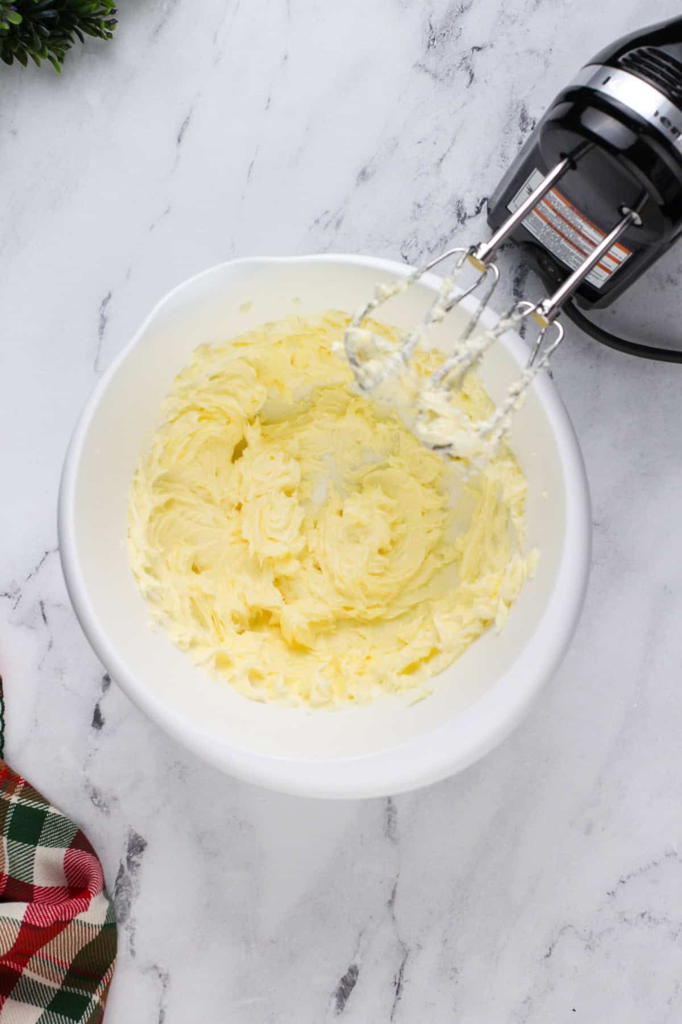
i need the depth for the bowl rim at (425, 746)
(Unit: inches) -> approx. 20.9 inches
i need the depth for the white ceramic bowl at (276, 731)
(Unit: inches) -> approx. 22.1 inches
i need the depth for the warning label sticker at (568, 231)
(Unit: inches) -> approx. 21.0 inches
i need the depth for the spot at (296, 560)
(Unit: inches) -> approx. 24.4 inches
